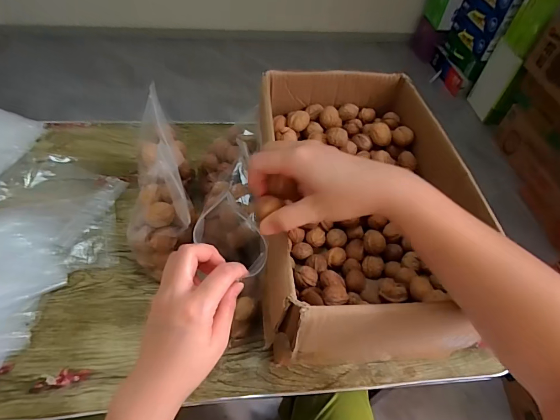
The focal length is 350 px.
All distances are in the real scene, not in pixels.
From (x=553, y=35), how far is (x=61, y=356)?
2.13m

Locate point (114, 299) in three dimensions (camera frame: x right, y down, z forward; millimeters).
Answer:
(-238, 129, 510)

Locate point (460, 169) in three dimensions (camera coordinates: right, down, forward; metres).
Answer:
(0.241, -0.055, 0.473)

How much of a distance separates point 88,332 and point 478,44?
8.361 feet

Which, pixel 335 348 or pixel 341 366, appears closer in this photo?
pixel 335 348

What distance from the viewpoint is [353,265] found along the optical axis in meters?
0.53

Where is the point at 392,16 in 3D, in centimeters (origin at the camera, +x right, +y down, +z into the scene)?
(75.0, -129.4, 236.7)

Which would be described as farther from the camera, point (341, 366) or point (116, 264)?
point (116, 264)

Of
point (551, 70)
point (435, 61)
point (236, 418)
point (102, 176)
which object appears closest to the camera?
point (102, 176)

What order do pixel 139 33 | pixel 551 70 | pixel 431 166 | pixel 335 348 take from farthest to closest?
pixel 139 33 > pixel 551 70 > pixel 431 166 > pixel 335 348

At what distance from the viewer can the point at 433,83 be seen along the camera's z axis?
7.912 ft

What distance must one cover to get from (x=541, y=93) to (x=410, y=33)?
1.08 meters

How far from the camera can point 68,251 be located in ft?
1.77

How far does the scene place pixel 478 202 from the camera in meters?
0.44

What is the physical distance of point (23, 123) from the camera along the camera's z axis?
0.70 meters

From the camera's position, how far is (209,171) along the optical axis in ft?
1.93

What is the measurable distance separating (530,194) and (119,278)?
5.689ft

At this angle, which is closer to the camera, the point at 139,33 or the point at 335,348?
the point at 335,348

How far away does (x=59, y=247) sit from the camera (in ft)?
1.77

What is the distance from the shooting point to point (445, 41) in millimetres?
2457

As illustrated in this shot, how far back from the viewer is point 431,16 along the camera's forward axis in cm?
243.1

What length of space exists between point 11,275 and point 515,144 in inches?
87.35

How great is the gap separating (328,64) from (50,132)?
210.3 centimetres
